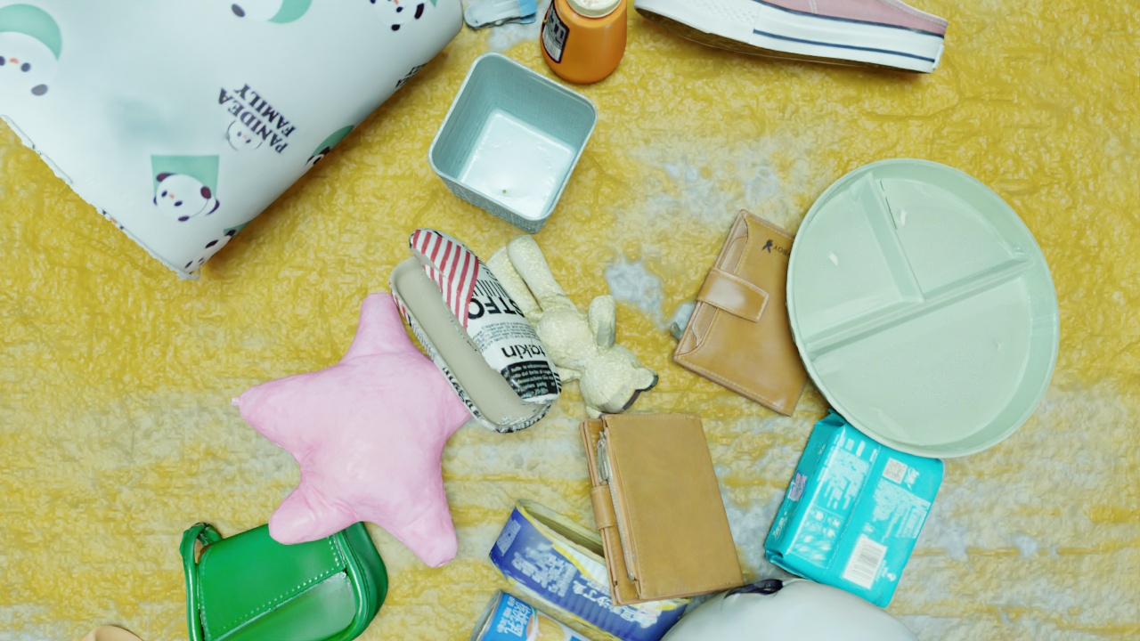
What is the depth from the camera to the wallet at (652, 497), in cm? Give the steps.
Edge pixels: (639, 414), (679, 597)
Physical size across the view ≈ 13.4 cm
Size in pixels = sqrt((679 - 639)^2 + (597 - 414)^2) = 187 px
Focal length ≈ 820 px
Depth = focal length * physical size / size in pixels = 820 * 13.4 / 187 = 58.8 cm
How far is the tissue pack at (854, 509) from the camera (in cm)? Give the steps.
Edge pixels: (877, 442), (816, 582)
Physical size across the view ≈ 11.7 cm
Size in pixels = sqrt((877 - 816)^2 + (582 - 442)^2) = 153 px
Depth = focal length * physical size / size in pixels = 820 * 11.7 / 153 = 62.7 cm
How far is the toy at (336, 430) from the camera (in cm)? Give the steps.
Edge pixels: (385, 293), (386, 530)
Physical size across the view ≈ 16.9 cm
Size in pixels = sqrt((386 - 385)^2 + (530 - 293)^2) = 237 px
Depth = focal length * physical size / size in pixels = 820 * 16.9 / 237 = 58.5 cm
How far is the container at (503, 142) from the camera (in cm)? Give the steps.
Edge pixels: (543, 75), (477, 206)
Physical size across the view ≈ 10.5 cm
Size in pixels = sqrt((543 - 477)^2 + (206 - 75)^2) = 147 px
Depth = focal length * physical size / size in pixels = 820 * 10.5 / 147 = 58.6 cm
